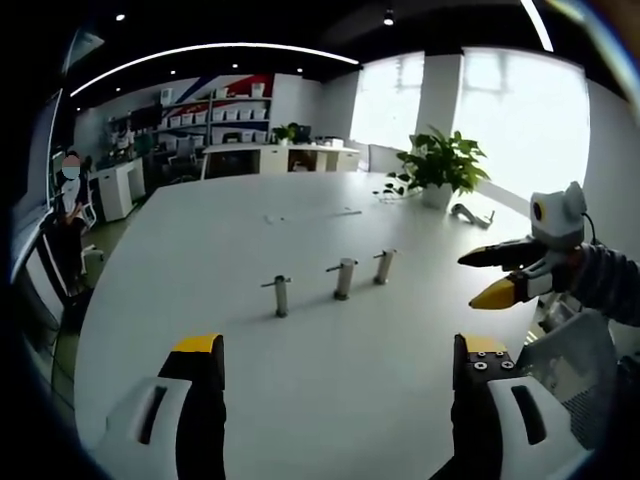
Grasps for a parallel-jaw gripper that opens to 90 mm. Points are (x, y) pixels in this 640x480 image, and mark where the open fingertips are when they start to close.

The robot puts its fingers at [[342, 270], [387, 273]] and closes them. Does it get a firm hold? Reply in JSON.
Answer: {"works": false, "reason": "slips"}

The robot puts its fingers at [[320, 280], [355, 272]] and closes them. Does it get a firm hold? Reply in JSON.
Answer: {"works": true}

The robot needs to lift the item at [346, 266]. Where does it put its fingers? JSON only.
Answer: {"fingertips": [[312, 280], [368, 277]]}

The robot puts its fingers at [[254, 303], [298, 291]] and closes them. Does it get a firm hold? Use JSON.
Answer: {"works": true}

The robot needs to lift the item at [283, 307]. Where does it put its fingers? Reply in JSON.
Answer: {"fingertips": [[271, 287], [290, 307]]}

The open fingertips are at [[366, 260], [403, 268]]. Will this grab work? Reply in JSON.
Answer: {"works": true}

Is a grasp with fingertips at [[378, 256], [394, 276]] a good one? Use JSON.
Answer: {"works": true}

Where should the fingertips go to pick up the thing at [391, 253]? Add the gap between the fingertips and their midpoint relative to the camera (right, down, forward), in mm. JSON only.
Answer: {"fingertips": [[371, 262], [397, 269]], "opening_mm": 46, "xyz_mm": [88, 38, 356]}

